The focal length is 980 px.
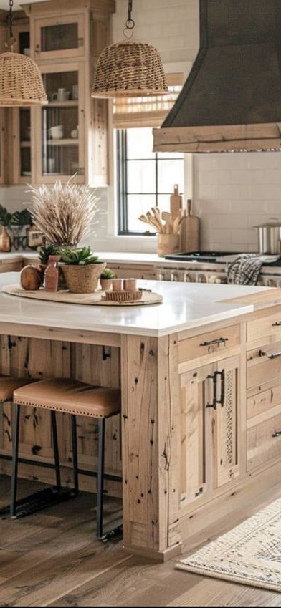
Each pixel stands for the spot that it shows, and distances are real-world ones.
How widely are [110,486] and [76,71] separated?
153 inches

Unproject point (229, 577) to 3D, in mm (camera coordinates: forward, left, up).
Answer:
(3591, -316, -967)

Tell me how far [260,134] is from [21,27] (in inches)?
106

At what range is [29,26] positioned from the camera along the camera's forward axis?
7.65m

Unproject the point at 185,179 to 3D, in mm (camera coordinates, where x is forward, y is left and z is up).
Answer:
(7357, -339, 940)

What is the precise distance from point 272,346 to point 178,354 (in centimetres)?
93

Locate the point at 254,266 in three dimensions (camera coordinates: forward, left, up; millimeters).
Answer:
(6342, -733, 246)

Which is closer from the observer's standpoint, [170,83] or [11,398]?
[11,398]

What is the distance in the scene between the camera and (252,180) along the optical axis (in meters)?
7.06

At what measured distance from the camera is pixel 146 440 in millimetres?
3777

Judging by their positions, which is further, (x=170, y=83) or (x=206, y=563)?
(x=170, y=83)

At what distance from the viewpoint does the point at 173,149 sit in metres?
6.60

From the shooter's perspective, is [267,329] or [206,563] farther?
[267,329]

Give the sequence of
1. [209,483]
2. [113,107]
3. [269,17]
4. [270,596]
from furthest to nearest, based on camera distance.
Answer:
[113,107], [269,17], [209,483], [270,596]

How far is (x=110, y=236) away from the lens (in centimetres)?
784

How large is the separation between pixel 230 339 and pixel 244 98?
257 centimetres

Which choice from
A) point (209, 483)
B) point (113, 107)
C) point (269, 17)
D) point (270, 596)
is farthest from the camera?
point (113, 107)

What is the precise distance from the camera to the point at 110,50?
4745 mm

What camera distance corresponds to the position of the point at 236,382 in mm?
4265

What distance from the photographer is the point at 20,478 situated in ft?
15.8

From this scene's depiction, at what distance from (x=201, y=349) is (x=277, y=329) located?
80 cm

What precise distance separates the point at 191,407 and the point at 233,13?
134 inches

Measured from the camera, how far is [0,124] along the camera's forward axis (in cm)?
790
